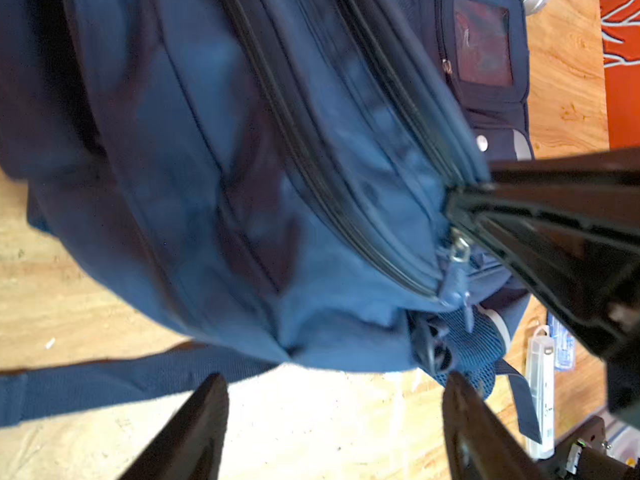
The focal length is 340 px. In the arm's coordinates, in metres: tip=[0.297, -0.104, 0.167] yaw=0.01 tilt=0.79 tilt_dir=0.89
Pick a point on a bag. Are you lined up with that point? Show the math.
Bag: at (256, 75)
Going straight down, the gripper lands at: (200, 304)
Offset right in the image ≈ -0.010 m, ignoring height (the point only appears right of the landing spot because of the viewpoint)
Offset up in the image ≈ 0.098 m
Image right, in the arm's axes = (cos(yaw), sin(yaw)) = (cos(0.01), sin(0.01)) = (1.000, 0.010)
Image up, in the arm's axes = (-sin(yaw), cos(yaw)) = (-0.010, 1.000)
Move = offset right × image right + offset up × image up = -0.010 × (1.000, 0.010) + 0.098 × (-0.010, 1.000) = (-0.011, 0.098) m
New position = tip + move = (0.297, -0.104) + (-0.011, 0.098) = (0.286, -0.006) m
Length of the move = √((-0.011)² + 0.098²) = 0.099 m
Lined up (within 0.02 m)? 0.099 ≥ 0.02, so no
